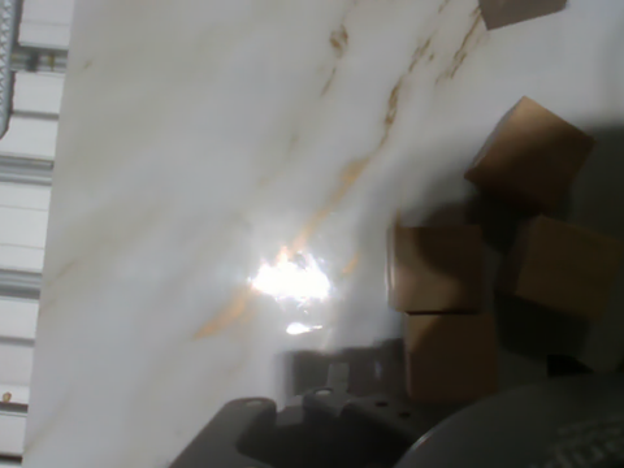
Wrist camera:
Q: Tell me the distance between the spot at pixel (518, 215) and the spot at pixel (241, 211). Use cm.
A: 11.0
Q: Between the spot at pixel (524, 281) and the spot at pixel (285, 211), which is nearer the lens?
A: spot at pixel (524, 281)
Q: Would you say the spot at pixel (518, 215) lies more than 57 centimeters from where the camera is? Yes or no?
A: no
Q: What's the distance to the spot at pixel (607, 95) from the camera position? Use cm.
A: 22.9
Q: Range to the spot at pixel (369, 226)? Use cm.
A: 23.3
